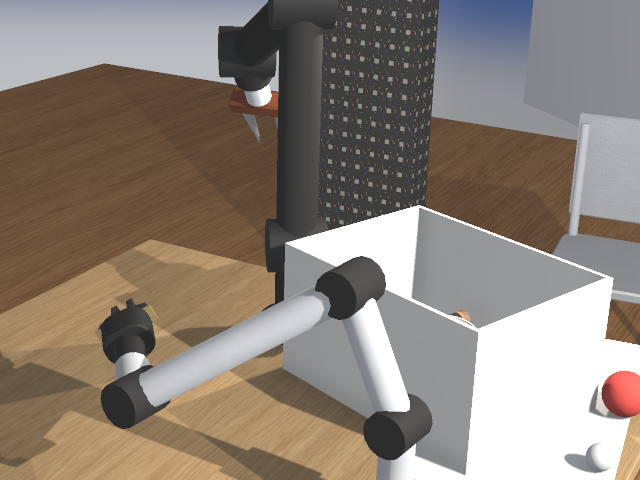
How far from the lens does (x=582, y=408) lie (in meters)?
1.69

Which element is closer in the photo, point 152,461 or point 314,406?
point 152,461

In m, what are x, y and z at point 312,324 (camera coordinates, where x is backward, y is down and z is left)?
(-1.368, 0.105, 0.009)

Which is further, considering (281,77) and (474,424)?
(281,77)

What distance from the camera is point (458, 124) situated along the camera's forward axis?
6434 mm

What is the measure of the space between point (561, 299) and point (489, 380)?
16.5cm

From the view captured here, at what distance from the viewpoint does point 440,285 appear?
190.7cm

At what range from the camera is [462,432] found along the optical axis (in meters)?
1.51

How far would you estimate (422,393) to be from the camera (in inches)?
61.43

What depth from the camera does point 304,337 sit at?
174.4 cm

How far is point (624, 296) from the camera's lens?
306.2cm

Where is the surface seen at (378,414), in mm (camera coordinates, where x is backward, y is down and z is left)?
(-1359, 214, -72)

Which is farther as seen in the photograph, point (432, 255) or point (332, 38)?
point (332, 38)

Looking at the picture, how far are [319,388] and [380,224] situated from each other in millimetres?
300

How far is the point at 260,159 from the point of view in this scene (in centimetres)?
567.5

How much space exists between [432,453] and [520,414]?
0.451ft

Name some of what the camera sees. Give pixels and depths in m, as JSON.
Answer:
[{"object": "ball", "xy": [622, 393], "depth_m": 1.656}]

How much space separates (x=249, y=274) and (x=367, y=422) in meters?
0.83
